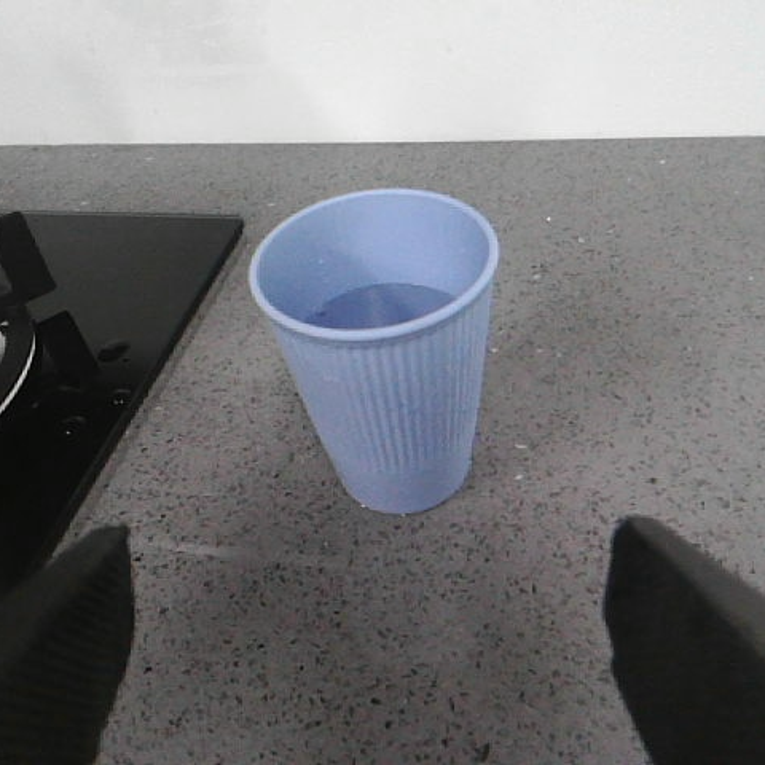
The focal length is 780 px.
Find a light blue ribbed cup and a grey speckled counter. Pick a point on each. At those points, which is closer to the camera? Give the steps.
Light blue ribbed cup: pixel (381, 341), depth: about 22.7 cm
Grey speckled counter: pixel (660, 319), depth: about 37.7 cm
Compare the depths: 22.7 < 37.7
Closer to the camera: light blue ribbed cup
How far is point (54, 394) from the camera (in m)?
0.382
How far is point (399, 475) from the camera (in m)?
0.286
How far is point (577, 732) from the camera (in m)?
0.244
